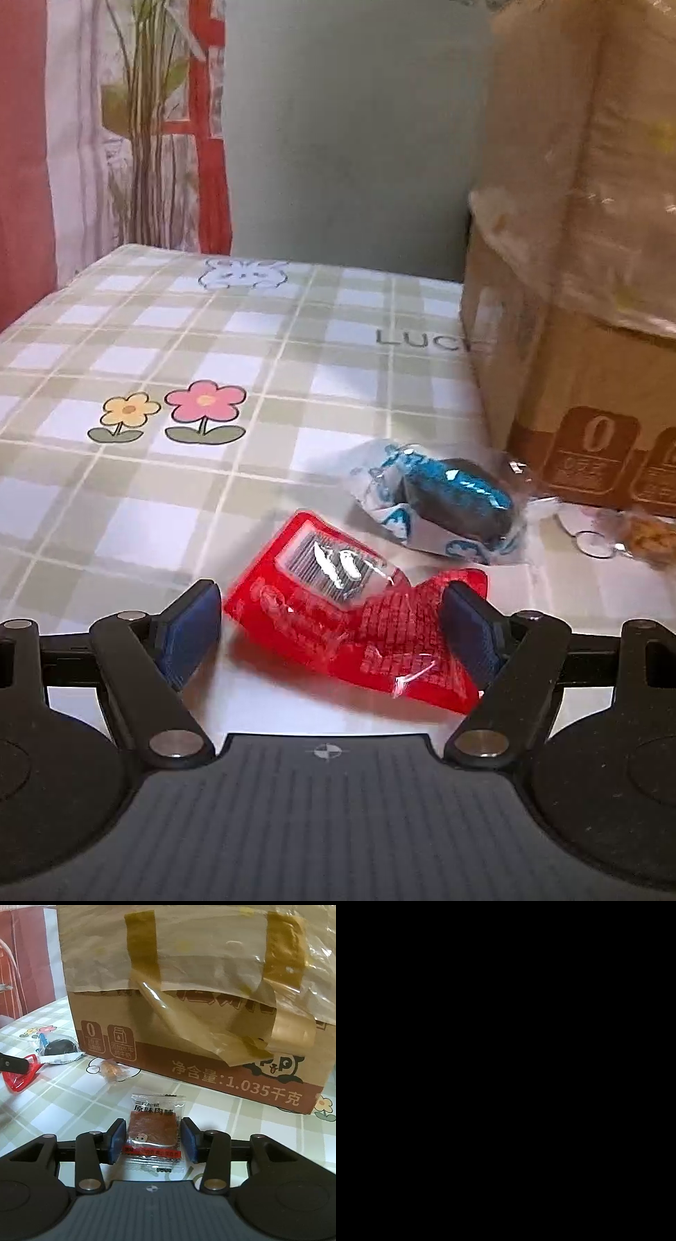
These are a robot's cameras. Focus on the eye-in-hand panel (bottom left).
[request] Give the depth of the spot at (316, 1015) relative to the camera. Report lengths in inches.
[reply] It's roughly 4.8 in from the lens.
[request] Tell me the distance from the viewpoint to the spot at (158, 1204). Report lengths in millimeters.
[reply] 49 mm or so.
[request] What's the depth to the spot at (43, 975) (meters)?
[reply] Depth: 0.501 m.
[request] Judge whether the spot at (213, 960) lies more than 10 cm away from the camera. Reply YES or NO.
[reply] YES
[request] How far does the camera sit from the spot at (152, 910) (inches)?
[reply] 5.1 in from the camera.
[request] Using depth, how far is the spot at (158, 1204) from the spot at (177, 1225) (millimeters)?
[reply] My estimate is 9 mm.
